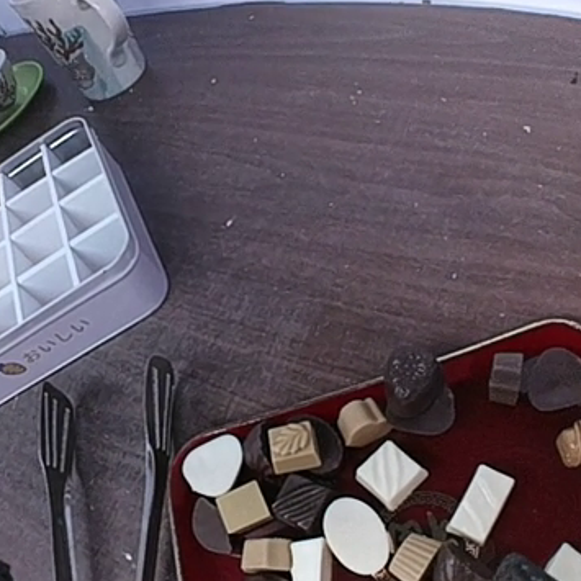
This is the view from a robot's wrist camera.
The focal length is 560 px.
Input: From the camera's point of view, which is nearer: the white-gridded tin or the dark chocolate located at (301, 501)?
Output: The dark chocolate
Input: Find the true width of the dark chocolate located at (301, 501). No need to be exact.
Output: 2 cm
